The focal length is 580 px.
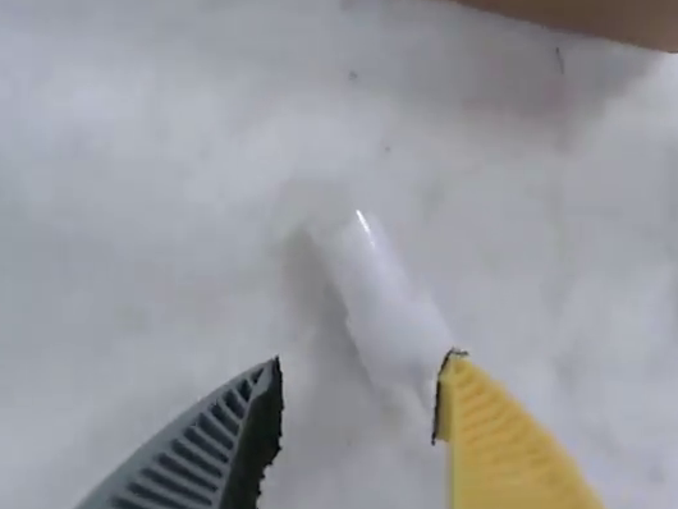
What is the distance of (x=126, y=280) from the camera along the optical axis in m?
0.159

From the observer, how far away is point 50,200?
0.508 ft

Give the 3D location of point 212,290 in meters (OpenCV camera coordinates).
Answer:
(-0.036, 0.011, 0.166)

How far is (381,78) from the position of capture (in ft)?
0.595

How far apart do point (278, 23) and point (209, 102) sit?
0.104 feet

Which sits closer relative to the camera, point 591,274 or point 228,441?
point 228,441

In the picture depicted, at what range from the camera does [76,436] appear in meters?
0.157

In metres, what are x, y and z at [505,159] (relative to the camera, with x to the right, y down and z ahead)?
(0.055, -0.031, 0.192)

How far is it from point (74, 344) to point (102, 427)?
0.025 meters

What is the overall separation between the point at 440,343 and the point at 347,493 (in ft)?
0.185

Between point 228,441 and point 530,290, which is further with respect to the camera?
point 530,290

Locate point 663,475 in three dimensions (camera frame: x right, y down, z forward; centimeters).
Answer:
(11.5, 7.9, 20.9)

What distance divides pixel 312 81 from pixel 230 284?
0.066m

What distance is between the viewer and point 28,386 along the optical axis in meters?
0.154

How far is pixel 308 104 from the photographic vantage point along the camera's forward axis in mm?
175

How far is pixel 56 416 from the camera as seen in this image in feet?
0.511

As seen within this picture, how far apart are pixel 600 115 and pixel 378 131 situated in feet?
0.258

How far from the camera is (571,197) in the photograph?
0.645 ft

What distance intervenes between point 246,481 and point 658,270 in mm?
166

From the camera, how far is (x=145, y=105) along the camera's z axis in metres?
0.162

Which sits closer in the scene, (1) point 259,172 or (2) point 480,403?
(2) point 480,403
